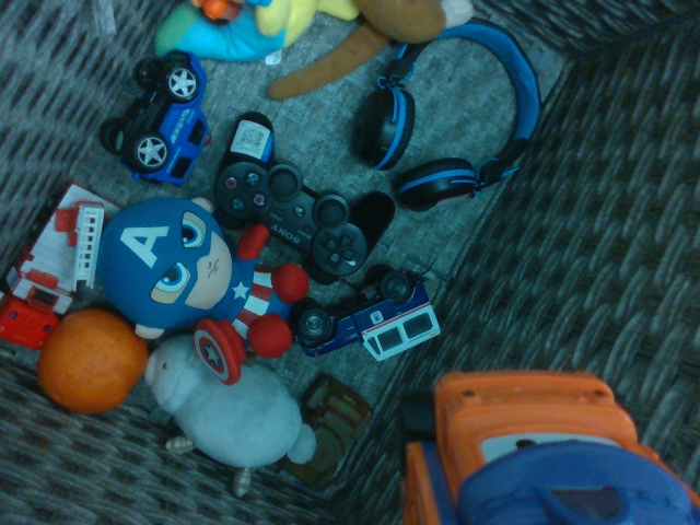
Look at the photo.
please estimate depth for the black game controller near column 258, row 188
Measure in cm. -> About 49.2 centimetres
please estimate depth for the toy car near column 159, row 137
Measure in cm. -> About 45.1 centimetres
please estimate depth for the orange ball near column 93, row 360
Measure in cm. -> About 45.4 centimetres
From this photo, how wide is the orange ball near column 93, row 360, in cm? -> About 6.6 centimetres
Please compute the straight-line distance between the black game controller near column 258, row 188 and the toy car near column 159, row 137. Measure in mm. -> About 80 millimetres
